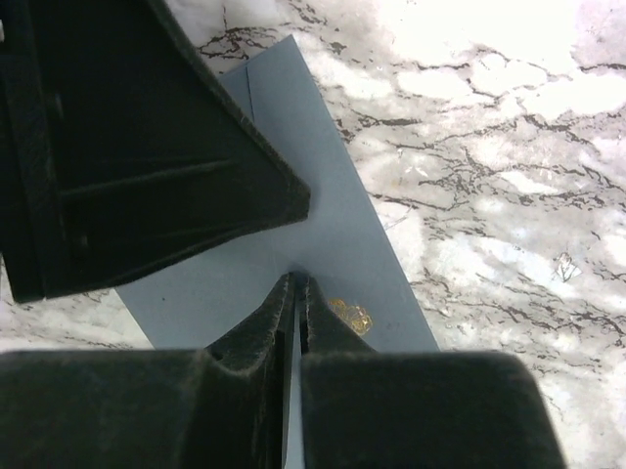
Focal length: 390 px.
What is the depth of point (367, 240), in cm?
14.7
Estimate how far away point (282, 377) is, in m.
0.10
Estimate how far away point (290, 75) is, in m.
0.13
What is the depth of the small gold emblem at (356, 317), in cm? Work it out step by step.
Real size ≈ 1.9 cm
Opposite edges: (336, 299), (369, 329)
Size in the image = √((369 − 336)² + (329 − 299)²) = 45 px
Depth = focal length × real size / size in the image = 390 × 1.9 / 45 = 16.5 cm
